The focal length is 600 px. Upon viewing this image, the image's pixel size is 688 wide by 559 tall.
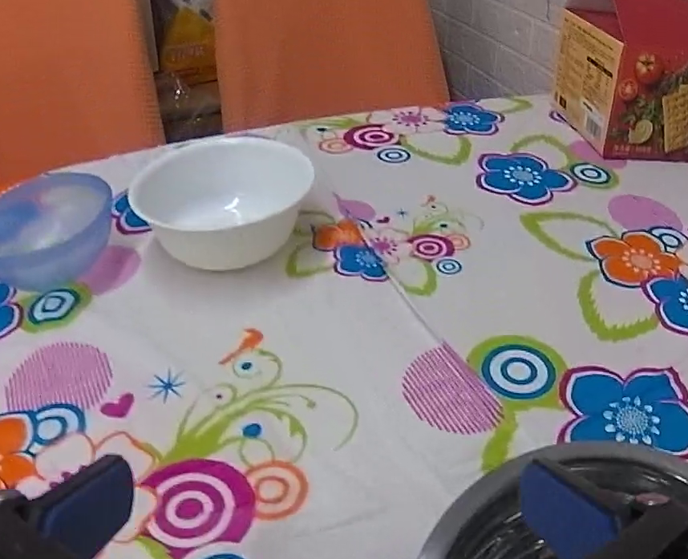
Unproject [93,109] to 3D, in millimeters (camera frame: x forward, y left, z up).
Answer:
(803, 367, 255)

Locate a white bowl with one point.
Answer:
[227, 213]

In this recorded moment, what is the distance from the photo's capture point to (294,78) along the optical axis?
2.966 feet

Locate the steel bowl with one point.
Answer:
(483,538)

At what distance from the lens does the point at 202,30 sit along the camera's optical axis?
1.141 meters

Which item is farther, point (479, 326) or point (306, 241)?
point (306, 241)

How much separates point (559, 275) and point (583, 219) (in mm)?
78

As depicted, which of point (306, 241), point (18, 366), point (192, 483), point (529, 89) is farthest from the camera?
point (529, 89)

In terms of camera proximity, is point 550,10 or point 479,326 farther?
point 550,10

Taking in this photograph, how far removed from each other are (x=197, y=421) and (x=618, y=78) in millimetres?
417

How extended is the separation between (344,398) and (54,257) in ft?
0.604

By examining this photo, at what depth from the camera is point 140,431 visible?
0.268m

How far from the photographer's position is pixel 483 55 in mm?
1067

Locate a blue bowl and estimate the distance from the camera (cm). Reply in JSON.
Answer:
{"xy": [42, 229], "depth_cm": 38.6}

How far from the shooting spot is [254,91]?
889 mm

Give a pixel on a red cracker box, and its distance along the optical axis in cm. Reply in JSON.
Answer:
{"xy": [676, 81], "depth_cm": 44.4}

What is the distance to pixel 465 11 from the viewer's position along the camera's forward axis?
3.546ft

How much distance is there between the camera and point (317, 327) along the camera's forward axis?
32.4 centimetres

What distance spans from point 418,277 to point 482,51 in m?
0.858

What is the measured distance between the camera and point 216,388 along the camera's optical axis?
29.0 centimetres

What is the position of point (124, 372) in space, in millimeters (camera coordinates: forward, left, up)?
(296, 115, -48)
